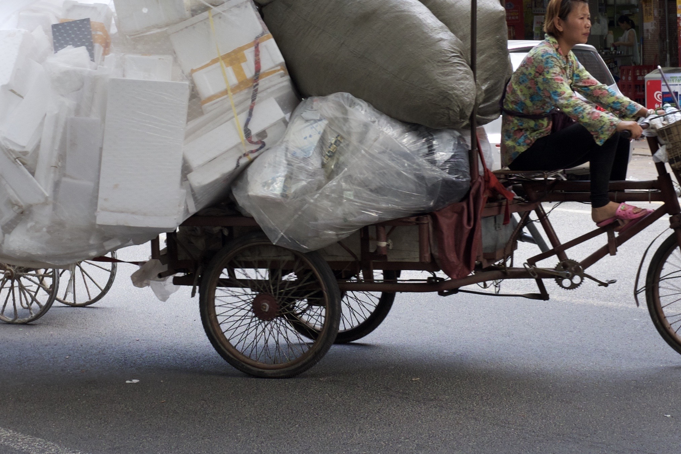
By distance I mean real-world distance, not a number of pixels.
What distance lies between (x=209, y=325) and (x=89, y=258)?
0.65m

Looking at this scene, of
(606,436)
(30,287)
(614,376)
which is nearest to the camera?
(606,436)

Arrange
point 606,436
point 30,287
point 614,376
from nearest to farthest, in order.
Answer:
point 606,436 → point 614,376 → point 30,287

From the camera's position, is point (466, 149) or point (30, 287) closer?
point (466, 149)

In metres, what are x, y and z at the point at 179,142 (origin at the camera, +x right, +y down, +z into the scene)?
(-0.69, -0.36, 5.92)

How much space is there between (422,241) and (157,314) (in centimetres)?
272

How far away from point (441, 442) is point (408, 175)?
1256mm

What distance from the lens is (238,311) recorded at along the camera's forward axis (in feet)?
21.8

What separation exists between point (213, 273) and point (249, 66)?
99cm

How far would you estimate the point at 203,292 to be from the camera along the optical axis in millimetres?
6481

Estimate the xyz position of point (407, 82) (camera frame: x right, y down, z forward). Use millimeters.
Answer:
(291, -630, 6016)

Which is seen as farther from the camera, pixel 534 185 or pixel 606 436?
pixel 534 185

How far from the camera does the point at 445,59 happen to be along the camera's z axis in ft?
19.7

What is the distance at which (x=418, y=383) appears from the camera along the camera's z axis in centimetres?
633

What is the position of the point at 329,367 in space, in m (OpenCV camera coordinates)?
(-0.06, 0.67, 6.72)

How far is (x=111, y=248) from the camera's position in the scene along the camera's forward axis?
20.9 feet

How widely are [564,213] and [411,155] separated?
1.46 metres

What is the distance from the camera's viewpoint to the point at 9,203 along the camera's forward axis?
602 centimetres

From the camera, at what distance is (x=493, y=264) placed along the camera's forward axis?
6.42 metres

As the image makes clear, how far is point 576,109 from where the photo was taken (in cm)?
619

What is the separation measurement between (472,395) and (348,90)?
4.75 ft

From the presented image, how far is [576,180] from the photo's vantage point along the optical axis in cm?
649
